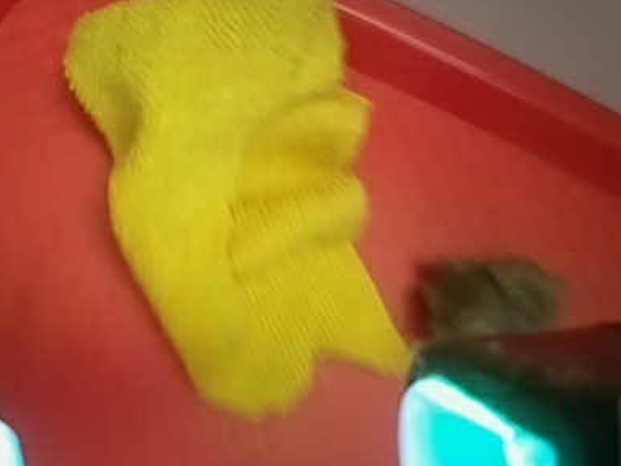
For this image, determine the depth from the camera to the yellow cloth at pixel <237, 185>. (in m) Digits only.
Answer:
0.137
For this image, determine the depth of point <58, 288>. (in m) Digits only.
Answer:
0.139
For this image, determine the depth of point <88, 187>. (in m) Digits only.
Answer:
0.145
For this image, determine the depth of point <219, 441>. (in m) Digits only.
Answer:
0.146
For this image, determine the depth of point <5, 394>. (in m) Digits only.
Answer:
0.132
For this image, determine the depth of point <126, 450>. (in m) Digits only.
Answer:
0.139
